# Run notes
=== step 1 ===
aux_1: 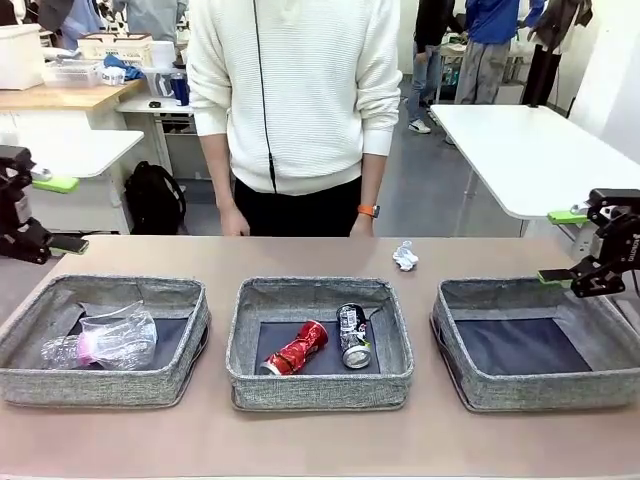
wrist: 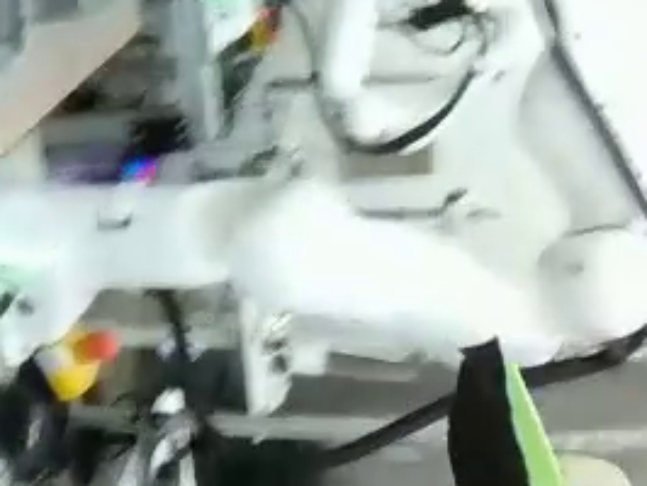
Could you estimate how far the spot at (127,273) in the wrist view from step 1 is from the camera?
914 millimetres.

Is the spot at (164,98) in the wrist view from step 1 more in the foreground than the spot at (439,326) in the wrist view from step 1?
No.

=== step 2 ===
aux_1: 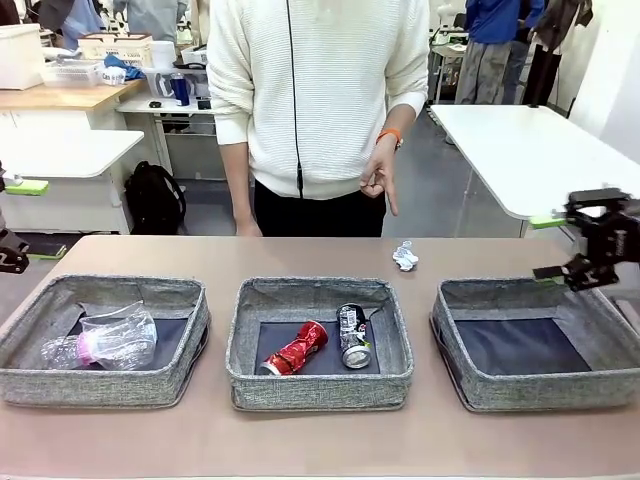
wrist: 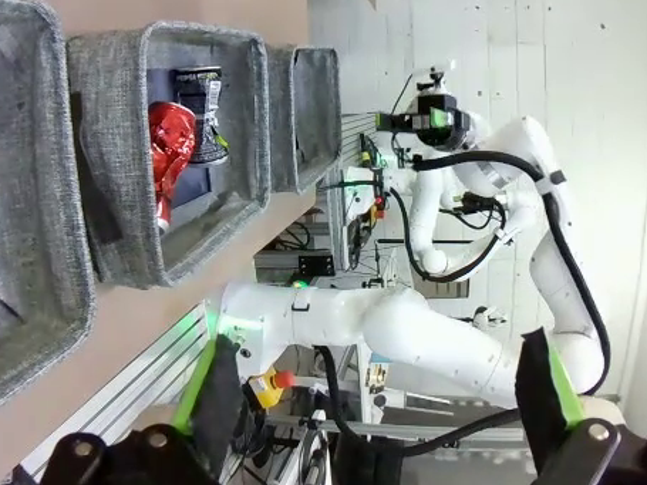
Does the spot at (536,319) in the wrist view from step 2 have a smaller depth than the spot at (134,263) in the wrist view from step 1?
No.

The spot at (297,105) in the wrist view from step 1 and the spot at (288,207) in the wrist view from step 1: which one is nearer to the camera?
The spot at (288,207) in the wrist view from step 1.

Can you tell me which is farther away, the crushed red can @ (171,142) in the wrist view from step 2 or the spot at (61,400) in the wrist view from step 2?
The crushed red can @ (171,142) in the wrist view from step 2.

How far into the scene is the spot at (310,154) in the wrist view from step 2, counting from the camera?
979 millimetres.

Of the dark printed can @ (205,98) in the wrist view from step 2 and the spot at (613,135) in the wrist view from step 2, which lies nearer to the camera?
The dark printed can @ (205,98) in the wrist view from step 2.

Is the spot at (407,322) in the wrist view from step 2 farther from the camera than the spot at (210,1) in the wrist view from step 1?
No.

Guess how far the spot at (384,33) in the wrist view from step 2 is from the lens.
3102 millimetres.

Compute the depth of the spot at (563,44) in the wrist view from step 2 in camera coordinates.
2837 millimetres.

